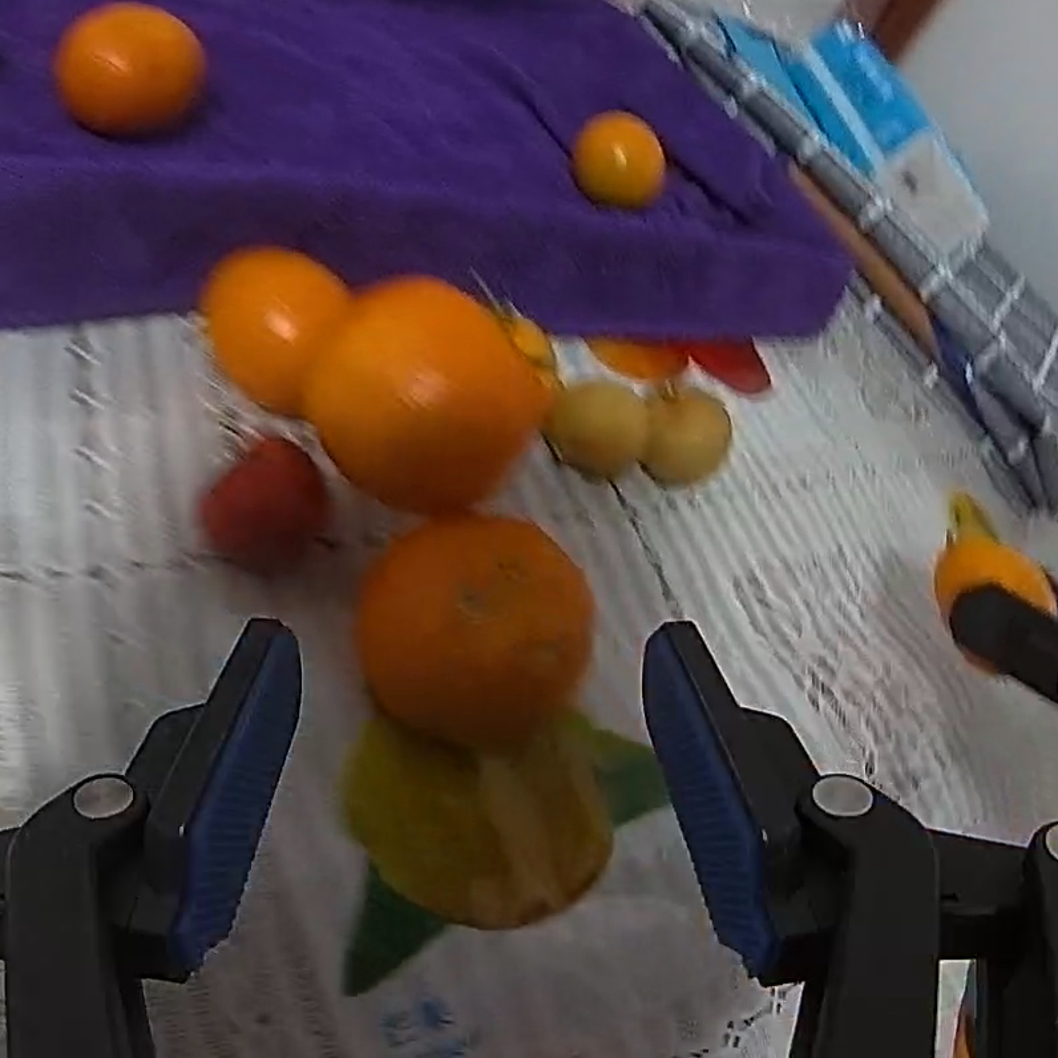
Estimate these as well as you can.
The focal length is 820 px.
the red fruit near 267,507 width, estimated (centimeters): 2.3
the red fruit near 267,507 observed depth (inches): 5.3
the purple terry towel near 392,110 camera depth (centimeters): 27.0
